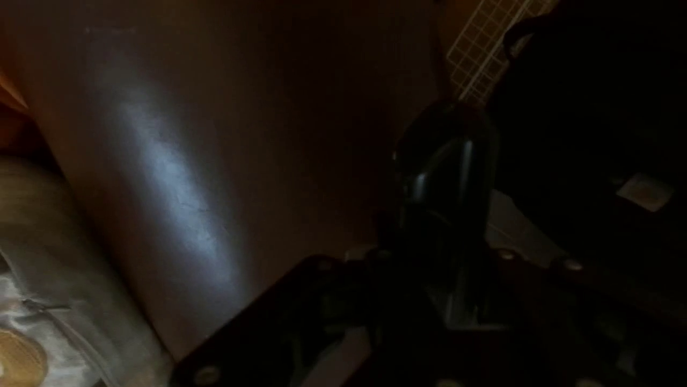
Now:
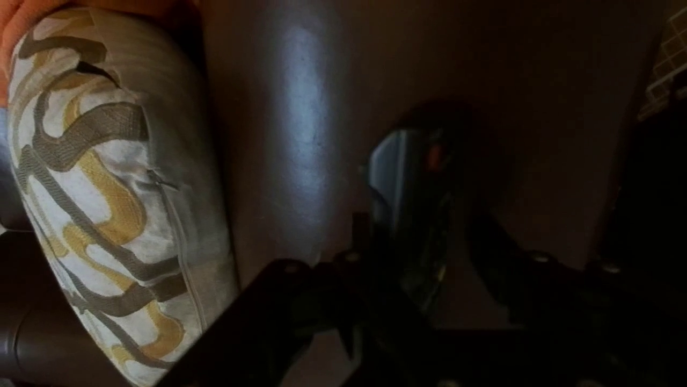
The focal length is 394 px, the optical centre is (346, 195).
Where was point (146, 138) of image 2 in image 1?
[7, 269]
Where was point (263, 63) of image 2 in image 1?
[109, 150]
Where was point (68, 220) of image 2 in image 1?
out of view
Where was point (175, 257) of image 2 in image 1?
[99, 381]
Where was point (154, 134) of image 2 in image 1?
[16, 262]
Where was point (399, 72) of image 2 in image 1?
[235, 111]
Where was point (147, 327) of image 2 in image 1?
out of view
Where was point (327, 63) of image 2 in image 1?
[168, 128]
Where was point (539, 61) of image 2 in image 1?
[347, 60]
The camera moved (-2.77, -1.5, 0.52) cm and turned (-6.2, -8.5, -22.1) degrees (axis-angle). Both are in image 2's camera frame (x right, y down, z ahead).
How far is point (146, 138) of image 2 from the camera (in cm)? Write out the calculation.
Same point in image 1: (7, 269)
Lens distortion: small
Corrected for the turn = (7, 269) rotated by (6.2, 8.5, 22.1) degrees = (101, 113)
Disparity in x = 101 − 146 = -45 px
Pixels from centre = 101 − 346 = -245 px
Depth = (focal length × move right − pixels from centre × move ahead) / disparity = (394 × (-2.77) − (-245) × 0.52) / (-45) = (-1091.38 − (-127.4)) / (-45) = -963.98 / (-45) = 21.4 cm
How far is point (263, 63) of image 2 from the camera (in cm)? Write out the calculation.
Same point in image 1: (109, 150)
Lens distortion: small
Corrected for the turn = (109, 150) rotated by (6.2, 8.5, 22.1) degrees = (216, 39)
Disparity in x = 216 − 263 = -47 px
Pixels from centre = 216 − 346 = -130 px
Depth = (focal length × move right − pixels from centre × move ahead) / disparity = (394 × (-2.77) − (-130) × 0.52) / (-47) = (-1091.38 − (-67.6)) / (-47) = -1023.78 / (-47) = 21.8 cm
